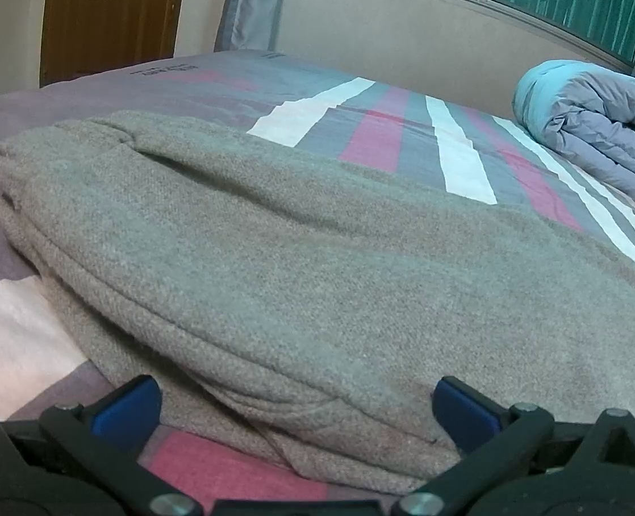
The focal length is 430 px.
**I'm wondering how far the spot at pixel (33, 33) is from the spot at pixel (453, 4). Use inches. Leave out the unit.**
76.9

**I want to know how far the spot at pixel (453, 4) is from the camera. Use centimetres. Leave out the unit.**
138.8

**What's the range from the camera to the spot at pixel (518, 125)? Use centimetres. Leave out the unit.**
106.5

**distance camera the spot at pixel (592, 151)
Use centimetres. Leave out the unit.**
73.9

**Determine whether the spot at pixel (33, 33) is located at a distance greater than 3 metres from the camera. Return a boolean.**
False

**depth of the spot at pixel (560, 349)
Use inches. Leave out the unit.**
6.3

